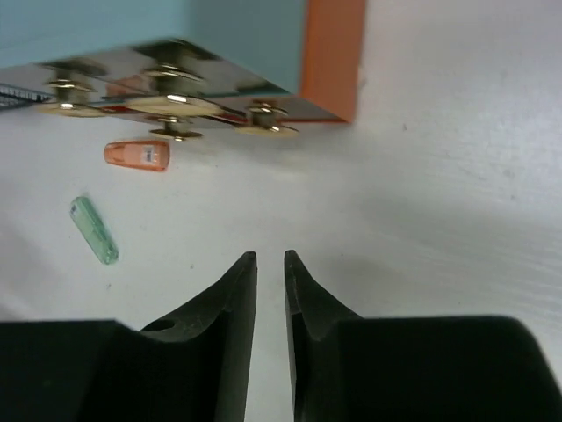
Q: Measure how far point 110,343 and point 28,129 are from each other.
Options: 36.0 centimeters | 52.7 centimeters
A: 52.7 centimeters
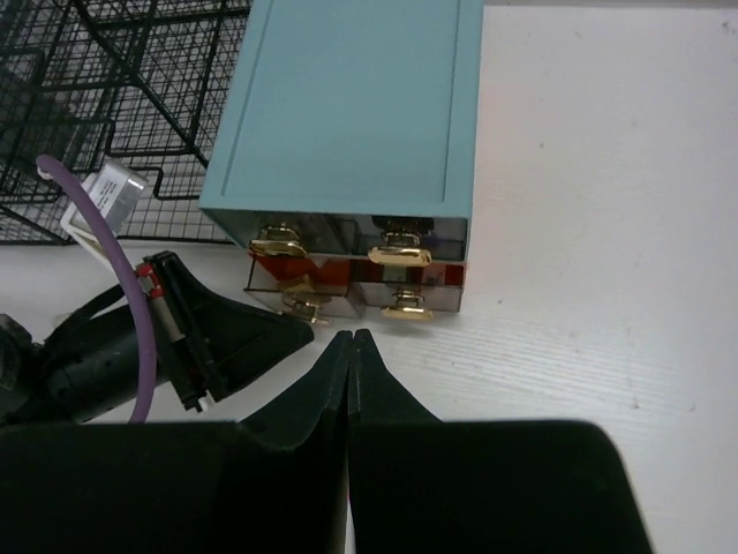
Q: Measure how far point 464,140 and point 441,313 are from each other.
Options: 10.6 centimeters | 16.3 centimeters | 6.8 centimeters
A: 16.3 centimeters
